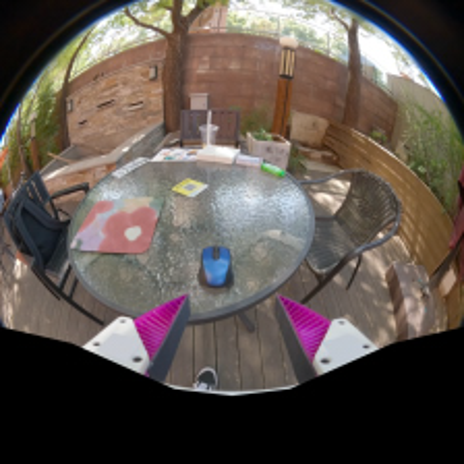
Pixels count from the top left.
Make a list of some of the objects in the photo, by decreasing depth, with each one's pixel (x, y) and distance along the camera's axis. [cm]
white planter box: [276, 152]; 182.7 cm
black chair: [367, 216]; 82.3 cm
black sneaker: [206, 380]; 67.6 cm
green marker: [270, 168]; 64.1 cm
yellow card: [189, 187]; 54.3 cm
floral mouse pad: [123, 224]; 40.6 cm
blue computer mouse: [216, 268]; 30.7 cm

